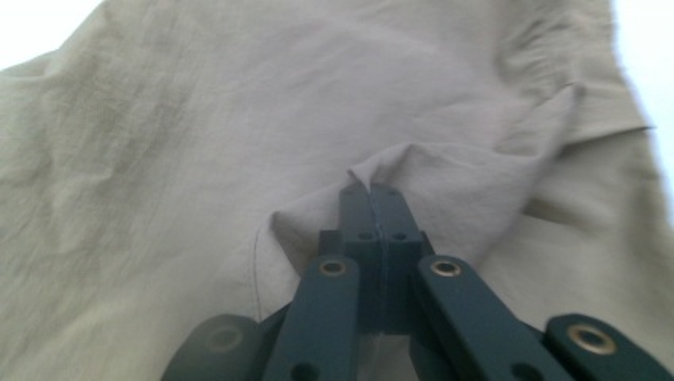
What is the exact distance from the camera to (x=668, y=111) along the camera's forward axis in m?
0.17

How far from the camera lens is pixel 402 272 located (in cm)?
7.8

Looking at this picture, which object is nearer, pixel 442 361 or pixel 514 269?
pixel 442 361

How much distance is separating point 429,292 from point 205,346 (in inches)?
1.54

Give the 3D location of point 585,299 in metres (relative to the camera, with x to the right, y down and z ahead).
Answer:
(0.094, 0.041, 0.129)

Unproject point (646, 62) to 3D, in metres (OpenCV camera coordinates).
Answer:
(0.170, -0.070, 0.188)

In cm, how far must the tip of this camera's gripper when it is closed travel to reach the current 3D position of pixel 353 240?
3.4

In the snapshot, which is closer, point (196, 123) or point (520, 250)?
point (520, 250)

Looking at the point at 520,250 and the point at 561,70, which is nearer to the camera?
the point at 520,250

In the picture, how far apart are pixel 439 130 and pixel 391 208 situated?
7.8cm

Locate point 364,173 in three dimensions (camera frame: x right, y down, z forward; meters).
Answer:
(0.010, -0.006, 0.120)

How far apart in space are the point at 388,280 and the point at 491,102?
0.404 ft

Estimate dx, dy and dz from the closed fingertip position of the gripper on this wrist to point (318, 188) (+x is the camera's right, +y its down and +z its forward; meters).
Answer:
(-0.016, -0.007, 0.030)

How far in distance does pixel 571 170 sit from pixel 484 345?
13.6 cm

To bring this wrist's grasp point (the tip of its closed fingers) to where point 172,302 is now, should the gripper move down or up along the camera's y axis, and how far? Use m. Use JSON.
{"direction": "down", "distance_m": 0.031}

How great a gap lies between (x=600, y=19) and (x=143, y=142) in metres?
0.25

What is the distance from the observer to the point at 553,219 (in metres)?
0.14

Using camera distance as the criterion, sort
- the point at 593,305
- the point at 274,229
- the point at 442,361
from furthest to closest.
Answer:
1. the point at 593,305
2. the point at 274,229
3. the point at 442,361

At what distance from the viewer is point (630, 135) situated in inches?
5.98

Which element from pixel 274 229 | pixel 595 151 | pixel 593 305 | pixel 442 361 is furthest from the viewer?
pixel 595 151

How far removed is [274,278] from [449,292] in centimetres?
5.2

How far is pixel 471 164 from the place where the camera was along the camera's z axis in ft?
0.41

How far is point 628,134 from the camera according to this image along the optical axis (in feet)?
0.50

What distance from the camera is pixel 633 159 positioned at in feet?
0.49

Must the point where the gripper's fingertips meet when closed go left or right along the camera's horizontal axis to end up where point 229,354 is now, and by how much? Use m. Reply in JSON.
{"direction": "left", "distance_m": 0.025}

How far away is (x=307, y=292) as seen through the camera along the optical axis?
6.3 cm

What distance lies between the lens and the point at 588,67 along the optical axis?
166 mm
